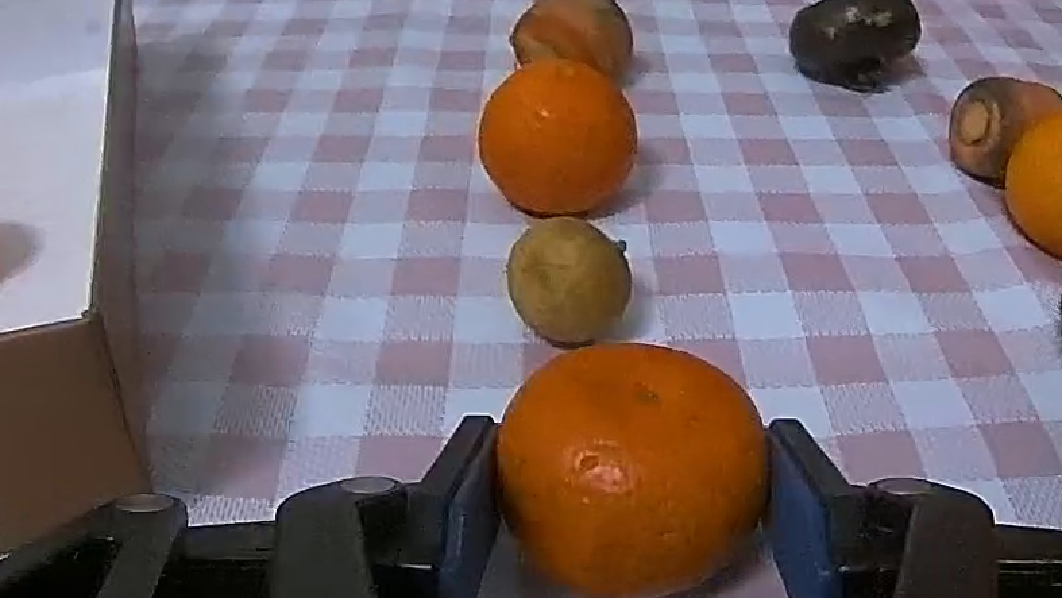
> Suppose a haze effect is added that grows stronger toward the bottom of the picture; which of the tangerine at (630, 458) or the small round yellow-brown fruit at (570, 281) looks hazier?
the tangerine
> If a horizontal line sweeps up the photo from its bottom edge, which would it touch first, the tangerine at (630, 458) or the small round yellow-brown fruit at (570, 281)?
the tangerine
